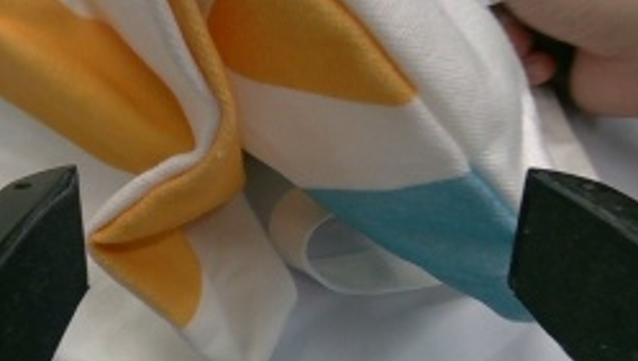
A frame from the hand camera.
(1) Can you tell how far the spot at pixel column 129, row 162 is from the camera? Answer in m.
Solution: approx. 0.162m
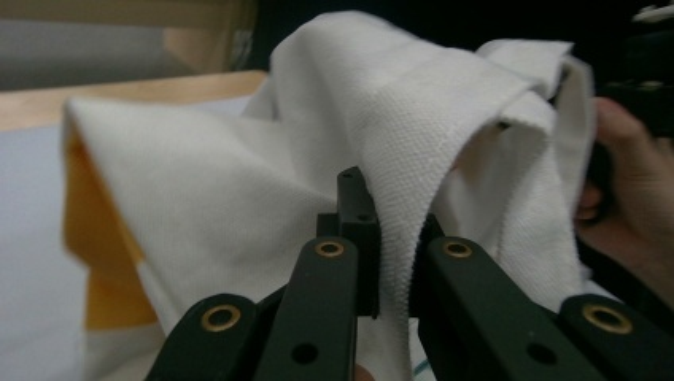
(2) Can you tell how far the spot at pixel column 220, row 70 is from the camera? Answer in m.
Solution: approx. 1.849m
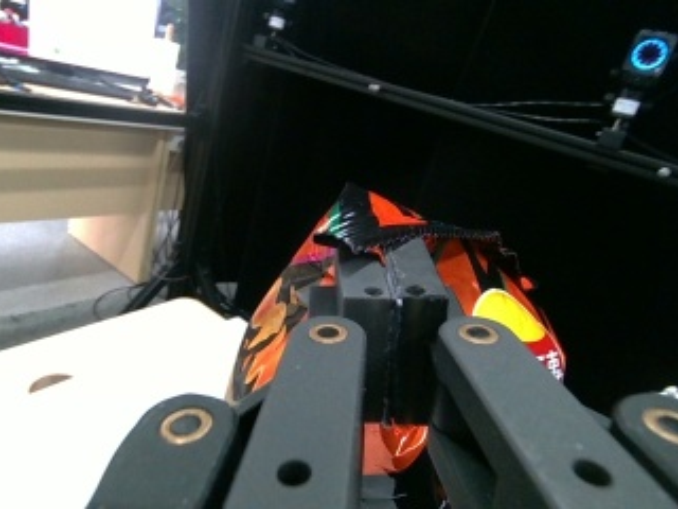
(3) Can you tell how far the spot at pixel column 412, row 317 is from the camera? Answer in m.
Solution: approx. 0.086m
